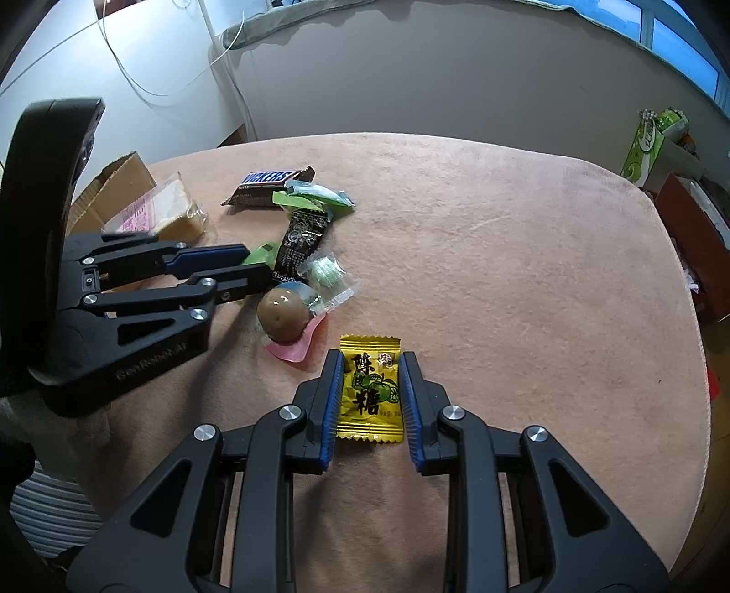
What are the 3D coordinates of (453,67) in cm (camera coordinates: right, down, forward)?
(18.7, -48.3, 44.7)

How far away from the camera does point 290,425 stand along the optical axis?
2.79 inches

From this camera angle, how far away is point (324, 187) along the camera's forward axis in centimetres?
19.0

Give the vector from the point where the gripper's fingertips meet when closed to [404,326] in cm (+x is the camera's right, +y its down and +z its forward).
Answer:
(1.8, -1.8, 1.0)

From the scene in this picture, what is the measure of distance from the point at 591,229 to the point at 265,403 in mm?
238

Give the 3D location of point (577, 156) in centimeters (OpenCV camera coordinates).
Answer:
(54.0, -34.2, 50.8)

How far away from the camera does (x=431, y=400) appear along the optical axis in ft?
0.28

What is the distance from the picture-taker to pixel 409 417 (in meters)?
0.09

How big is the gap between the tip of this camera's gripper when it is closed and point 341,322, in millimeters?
30

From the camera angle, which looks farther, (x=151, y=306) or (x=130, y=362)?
(x=151, y=306)

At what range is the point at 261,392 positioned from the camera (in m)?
0.13

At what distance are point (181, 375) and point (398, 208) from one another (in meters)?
0.18

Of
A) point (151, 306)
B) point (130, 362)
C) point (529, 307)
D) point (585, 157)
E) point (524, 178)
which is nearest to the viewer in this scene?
point (130, 362)

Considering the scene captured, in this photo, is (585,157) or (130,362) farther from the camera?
(585,157)

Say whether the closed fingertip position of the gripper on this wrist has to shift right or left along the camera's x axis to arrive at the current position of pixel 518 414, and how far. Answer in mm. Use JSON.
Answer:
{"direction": "right", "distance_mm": 67}

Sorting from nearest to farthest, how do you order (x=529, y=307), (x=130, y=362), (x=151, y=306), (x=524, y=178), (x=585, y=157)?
(x=130, y=362)
(x=151, y=306)
(x=529, y=307)
(x=524, y=178)
(x=585, y=157)

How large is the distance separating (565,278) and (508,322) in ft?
0.17

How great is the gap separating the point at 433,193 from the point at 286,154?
15.9 cm

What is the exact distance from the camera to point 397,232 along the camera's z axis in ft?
0.57

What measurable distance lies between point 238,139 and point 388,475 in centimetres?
92.5

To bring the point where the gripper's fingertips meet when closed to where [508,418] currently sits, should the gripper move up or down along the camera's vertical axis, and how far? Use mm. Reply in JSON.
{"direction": "down", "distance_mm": 21}

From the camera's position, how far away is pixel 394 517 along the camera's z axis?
3.51 inches

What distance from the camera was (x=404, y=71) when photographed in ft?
1.60

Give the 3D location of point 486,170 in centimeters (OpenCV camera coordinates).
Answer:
(9.6, -9.7, 19.9)

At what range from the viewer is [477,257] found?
0.509 feet

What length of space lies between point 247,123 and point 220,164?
23.14 inches

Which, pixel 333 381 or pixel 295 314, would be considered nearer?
pixel 333 381
